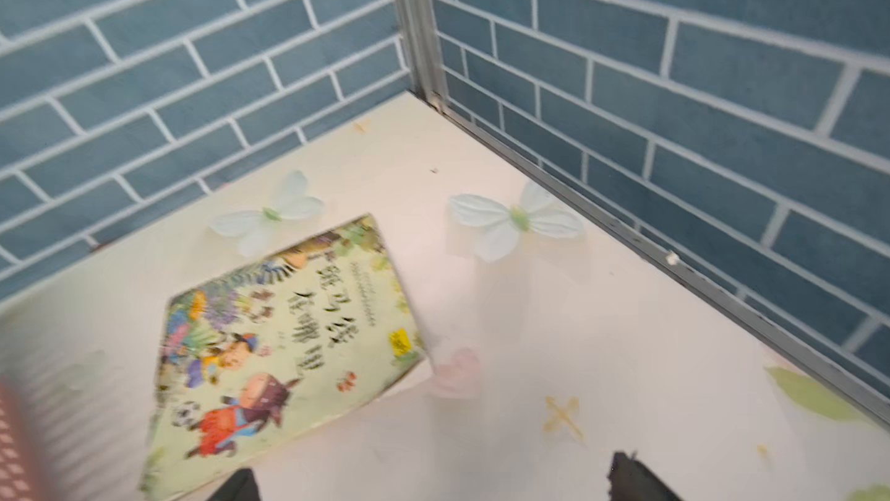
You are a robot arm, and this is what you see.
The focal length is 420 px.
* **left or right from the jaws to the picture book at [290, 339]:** left
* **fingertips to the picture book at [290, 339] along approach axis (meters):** 0.185
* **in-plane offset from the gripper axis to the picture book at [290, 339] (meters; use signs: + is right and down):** (-0.103, 0.111)
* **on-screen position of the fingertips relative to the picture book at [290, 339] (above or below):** below
